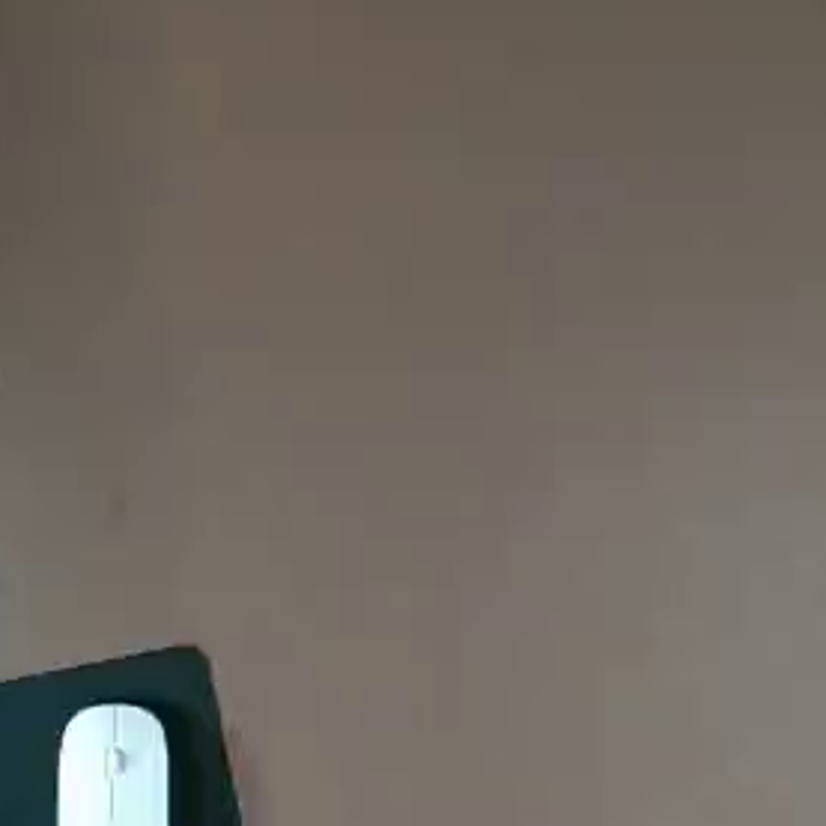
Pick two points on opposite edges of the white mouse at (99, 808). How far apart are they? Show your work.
Actual size ~ 5.7 cm
Opposite edges: (58, 808), (168, 808)
Size in the image = 168 - 58 = 110 px
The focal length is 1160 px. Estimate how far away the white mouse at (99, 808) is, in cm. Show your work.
Depth = focal length * actual size / size in the image = 1160 * 5.7 / 110 = 60.1 cm
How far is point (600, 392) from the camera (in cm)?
60.6
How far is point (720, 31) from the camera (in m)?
0.592
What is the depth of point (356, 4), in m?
0.591
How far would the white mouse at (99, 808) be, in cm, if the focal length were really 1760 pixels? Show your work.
Depth = focal length * actual size / size in the image = 1760 * 5.7 / 110 = 91.2 cm
